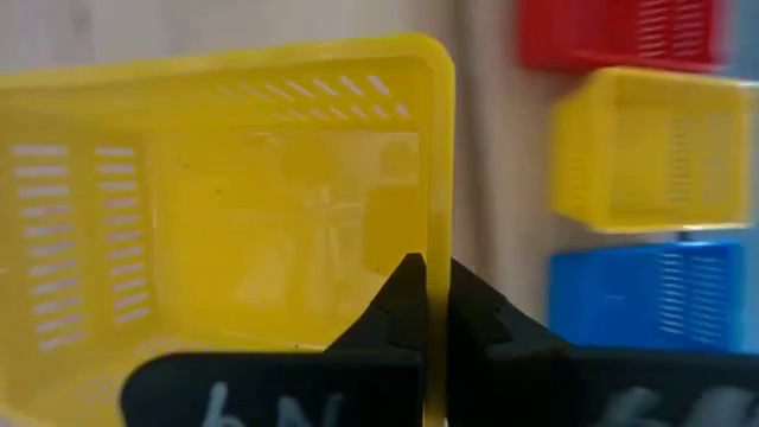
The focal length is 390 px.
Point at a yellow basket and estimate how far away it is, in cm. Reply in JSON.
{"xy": [652, 153], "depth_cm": 33.4}
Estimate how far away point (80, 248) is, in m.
0.153
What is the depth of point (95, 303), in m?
0.159
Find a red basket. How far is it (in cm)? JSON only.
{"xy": [581, 34], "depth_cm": 32.3}
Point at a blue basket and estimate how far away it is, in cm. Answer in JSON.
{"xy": [646, 295], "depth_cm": 35.6}
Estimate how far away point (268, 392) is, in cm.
3.4
